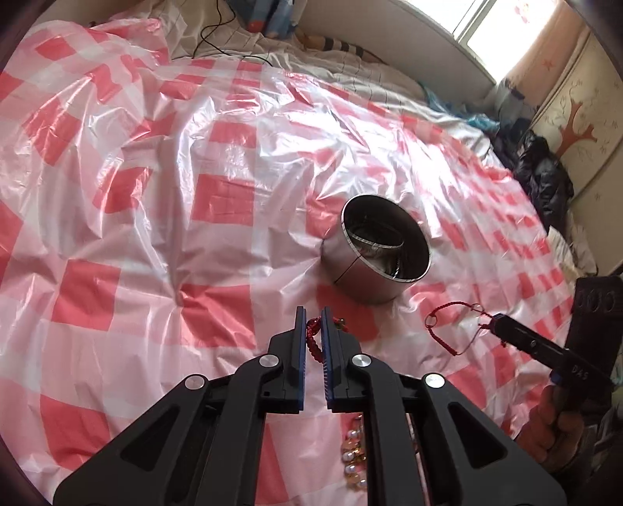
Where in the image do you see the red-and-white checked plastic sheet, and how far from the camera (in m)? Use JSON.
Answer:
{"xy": [155, 218], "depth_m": 0.173}

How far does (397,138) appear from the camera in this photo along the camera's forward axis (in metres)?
0.458

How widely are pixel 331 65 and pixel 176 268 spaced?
0.789m

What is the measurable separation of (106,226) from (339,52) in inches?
36.72

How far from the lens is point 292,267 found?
8.04 inches

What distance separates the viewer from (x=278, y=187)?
9.37 inches

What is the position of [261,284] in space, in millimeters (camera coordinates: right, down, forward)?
(-37, 24, 185)

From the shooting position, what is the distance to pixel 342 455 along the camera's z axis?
12.1cm

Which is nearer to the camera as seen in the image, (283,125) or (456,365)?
(456,365)

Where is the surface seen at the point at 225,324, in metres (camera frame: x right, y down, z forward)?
(-0.059, 0.050, 0.156)

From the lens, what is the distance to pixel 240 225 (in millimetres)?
201

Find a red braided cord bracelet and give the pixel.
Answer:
(313, 342)

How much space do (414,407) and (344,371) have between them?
0.028 metres

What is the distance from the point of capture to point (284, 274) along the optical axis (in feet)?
0.648

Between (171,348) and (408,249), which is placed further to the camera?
(408,249)

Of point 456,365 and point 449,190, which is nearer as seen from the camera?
point 456,365

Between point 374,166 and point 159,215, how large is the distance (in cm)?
31.0

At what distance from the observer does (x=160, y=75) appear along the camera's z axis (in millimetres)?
284

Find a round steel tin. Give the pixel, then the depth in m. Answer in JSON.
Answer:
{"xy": [384, 249], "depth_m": 0.214}

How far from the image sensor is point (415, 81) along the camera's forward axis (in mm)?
818
